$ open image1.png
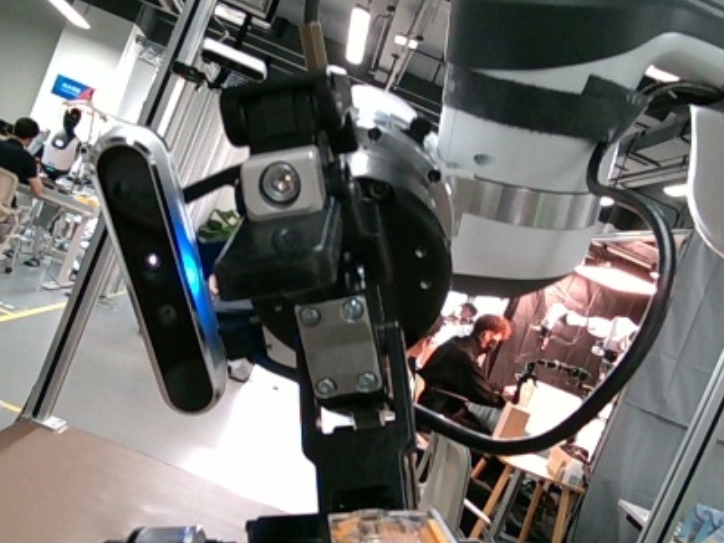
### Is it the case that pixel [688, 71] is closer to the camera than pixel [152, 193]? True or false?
False.

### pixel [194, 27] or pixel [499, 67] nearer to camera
Pixel [499, 67].

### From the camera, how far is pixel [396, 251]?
27.2cm.

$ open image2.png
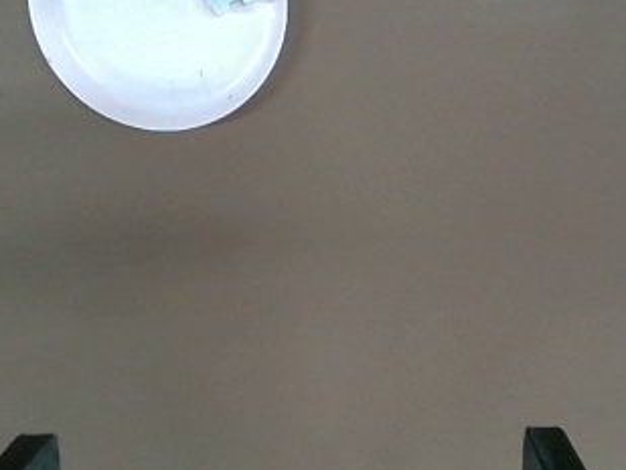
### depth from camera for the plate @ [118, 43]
57.3cm.

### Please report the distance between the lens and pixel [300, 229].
62.2cm.

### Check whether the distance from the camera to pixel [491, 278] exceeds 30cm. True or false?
True.

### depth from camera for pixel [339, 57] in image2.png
56.9cm.

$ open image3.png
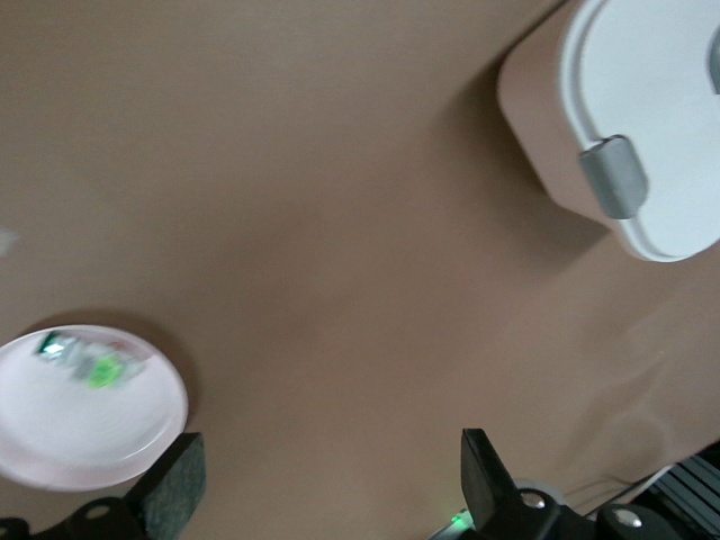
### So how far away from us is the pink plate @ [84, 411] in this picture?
43.8cm.

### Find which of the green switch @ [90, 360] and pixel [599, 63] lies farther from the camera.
The green switch @ [90, 360].

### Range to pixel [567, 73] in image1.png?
34.2cm.

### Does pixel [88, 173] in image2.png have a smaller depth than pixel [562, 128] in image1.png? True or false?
False.

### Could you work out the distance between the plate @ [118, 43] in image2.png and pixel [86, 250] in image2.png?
17.1cm.

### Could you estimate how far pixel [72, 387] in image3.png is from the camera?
42.7cm.

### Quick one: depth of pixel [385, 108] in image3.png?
42.0cm.

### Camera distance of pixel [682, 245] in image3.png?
37.3cm.

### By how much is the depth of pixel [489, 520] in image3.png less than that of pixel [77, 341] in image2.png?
57.5cm.

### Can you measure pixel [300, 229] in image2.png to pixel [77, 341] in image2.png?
21.3cm.

